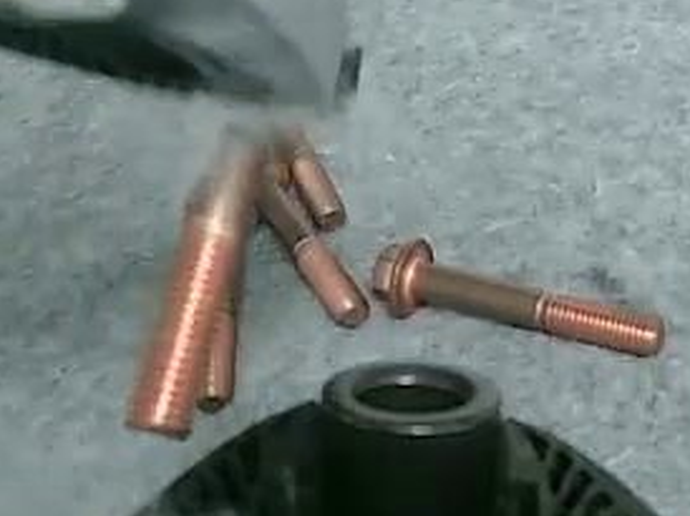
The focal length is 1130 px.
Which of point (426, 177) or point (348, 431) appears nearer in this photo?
point (348, 431)

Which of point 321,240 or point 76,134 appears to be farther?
point 76,134

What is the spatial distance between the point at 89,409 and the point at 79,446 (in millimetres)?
12

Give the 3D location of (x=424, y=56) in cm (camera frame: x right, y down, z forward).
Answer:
(2.7, -6.9, 38.8)

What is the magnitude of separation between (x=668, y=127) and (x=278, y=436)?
9.34 inches

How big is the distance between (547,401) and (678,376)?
0.100 ft

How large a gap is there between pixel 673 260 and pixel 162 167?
0.571ft

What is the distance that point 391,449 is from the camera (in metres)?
0.11

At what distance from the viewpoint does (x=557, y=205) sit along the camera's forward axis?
31.0 cm

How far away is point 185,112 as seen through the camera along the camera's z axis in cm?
40.1

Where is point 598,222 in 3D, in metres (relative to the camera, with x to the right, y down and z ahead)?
(0.068, -0.009, 0.300)

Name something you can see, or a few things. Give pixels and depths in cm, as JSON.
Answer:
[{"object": "held bolt", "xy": [187, 320], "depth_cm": 15.6}]

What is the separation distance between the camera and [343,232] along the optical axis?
32.6 centimetres

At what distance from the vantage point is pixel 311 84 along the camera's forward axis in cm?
14.9

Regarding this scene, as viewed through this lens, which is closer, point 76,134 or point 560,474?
point 560,474

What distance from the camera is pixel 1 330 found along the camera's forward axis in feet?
1.09

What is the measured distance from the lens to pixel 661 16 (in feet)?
1.21

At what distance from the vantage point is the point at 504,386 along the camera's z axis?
10.47 inches
